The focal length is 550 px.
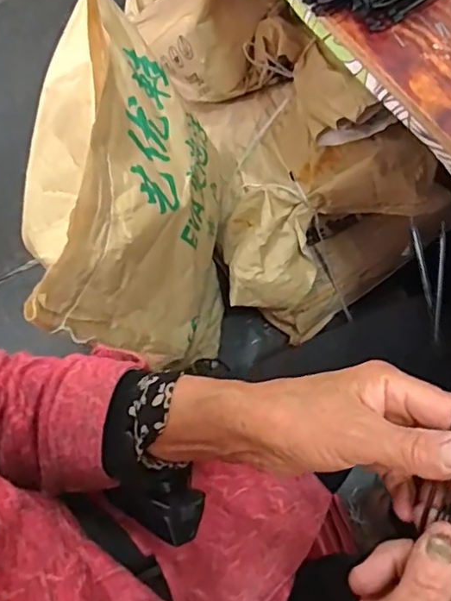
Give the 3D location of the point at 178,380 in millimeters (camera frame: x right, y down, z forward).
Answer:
(-27, 47, 339)

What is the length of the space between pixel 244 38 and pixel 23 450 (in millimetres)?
733

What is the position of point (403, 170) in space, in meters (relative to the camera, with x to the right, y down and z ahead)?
(0.268, -0.197, 0.795)

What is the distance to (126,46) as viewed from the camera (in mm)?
734

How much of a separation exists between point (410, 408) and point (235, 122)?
2.482 ft

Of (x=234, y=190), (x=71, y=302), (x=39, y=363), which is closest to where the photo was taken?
(x=39, y=363)

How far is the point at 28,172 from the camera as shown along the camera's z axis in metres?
0.873

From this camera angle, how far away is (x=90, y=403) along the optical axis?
13.67 inches

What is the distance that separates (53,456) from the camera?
0.358 m

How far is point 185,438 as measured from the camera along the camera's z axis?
33.4 centimetres

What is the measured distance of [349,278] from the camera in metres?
1.035

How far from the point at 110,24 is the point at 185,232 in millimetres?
289

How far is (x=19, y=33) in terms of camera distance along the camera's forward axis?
5.687ft

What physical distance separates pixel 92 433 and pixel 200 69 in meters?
0.746

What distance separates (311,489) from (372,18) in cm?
42.6

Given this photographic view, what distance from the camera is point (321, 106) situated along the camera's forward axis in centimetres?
74.0

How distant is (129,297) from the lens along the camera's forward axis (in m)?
0.700

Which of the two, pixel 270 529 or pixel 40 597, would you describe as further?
pixel 270 529

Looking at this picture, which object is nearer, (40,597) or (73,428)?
(40,597)

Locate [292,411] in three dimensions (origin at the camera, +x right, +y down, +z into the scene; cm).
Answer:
(3.7, 5.9, 29.8)

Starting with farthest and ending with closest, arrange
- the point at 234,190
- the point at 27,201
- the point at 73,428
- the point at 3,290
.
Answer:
the point at 3,290
the point at 234,190
the point at 27,201
the point at 73,428

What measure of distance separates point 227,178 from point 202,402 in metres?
0.730

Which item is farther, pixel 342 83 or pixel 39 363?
pixel 342 83
